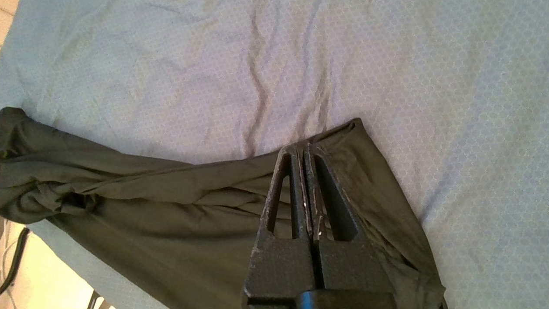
Question: Taking 80 centimeters as the threshold, is the garment at column 170, row 207 beyond it from the camera?
Answer: No

Question: The surface at column 158, row 180 is how far from the camera? Tell me briefly.
Answer: 35.2 centimeters, roughly.

Question: For the surface at column 109, row 160 and the surface at column 451, row 248, which is farther from the camera? Tell me briefly.
Answer: The surface at column 109, row 160 is the farther one.

Question: Distance of the surface at column 509, row 89 relative to the garment at column 170, row 207? Tell me briefly.
Answer: I'd say 38.5 centimeters.

Question: Tell me the distance from the viewpoint to the surface at column 509, row 89. Tell me briefly.
Answer: Close to 26.2 centimeters.

Question: Calculate the distance from the surface at column 451, row 248 to the surface at column 18, row 126. Tell me briefly.
Answer: I get 60.6 centimeters.

Question: Tell me the distance between the camera and the surface at column 242, row 158. Tell me briefly.
Answer: I'd estimate 34.3 centimeters.

Question: I'm checking: the surface at column 31, row 183 further than 70 centimeters from the camera?
Answer: No

